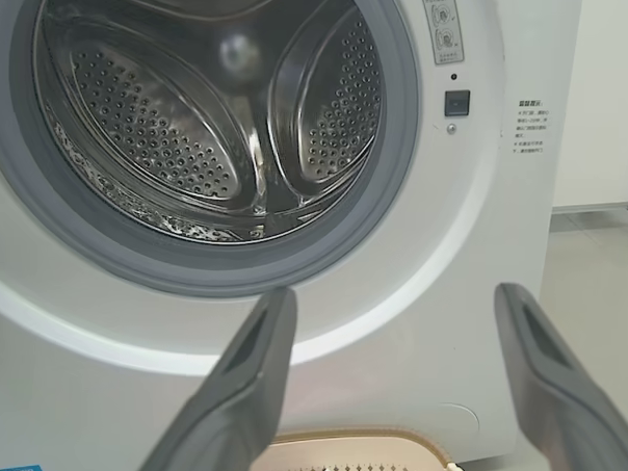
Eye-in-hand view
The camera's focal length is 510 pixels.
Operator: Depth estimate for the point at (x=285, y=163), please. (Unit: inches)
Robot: Around 30.8 in.
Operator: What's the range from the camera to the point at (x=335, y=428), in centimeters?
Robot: Around 52.7 cm.
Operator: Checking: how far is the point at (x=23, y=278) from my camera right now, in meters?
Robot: Around 0.436 m.
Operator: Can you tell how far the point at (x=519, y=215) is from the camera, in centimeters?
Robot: Around 42.5 cm.
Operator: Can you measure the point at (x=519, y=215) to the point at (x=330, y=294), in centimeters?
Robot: Around 18.1 cm.
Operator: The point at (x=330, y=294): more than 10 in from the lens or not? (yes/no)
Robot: Yes.
